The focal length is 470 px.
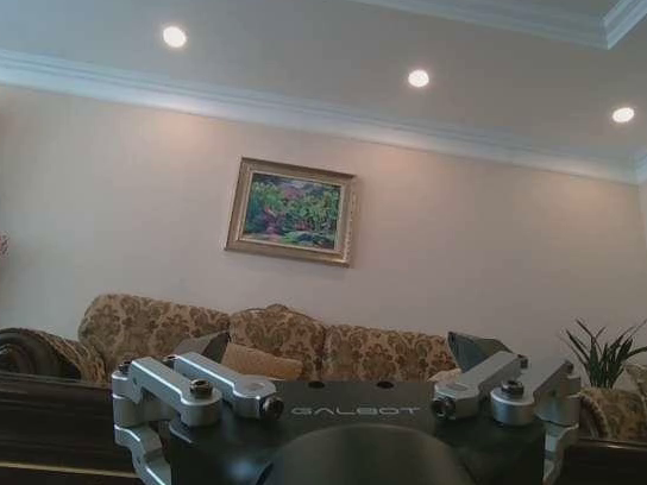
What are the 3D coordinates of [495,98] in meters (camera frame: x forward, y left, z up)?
(3.056, -1.132, 0.954)

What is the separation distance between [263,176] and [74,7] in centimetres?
146.4

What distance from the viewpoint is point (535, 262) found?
10.493 ft

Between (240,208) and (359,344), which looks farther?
(240,208)

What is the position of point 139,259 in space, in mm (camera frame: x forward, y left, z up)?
(2802, 1111, -104)

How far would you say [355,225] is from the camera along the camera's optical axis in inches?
121.54

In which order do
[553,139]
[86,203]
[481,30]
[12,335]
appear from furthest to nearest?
1. [553,139]
2. [86,203]
3. [481,30]
4. [12,335]

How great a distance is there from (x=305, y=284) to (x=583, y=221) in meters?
2.083

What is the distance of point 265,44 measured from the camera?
2.777 meters

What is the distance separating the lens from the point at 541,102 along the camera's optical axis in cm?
305.3

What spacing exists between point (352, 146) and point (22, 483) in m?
2.920

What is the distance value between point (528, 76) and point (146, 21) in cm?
231.5

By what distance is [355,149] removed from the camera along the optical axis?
327.2 centimetres

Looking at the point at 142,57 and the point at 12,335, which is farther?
the point at 142,57

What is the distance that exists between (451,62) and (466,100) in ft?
1.293

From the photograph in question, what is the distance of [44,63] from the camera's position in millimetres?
3078

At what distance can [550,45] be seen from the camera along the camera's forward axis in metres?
2.573

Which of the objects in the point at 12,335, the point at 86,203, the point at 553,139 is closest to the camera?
the point at 12,335

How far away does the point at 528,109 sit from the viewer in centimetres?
313.4

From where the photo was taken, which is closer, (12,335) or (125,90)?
(12,335)

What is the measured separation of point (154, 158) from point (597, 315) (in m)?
3.131

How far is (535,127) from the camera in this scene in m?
3.316

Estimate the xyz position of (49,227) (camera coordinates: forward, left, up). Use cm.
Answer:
(277.9, 165.8, 9.0)
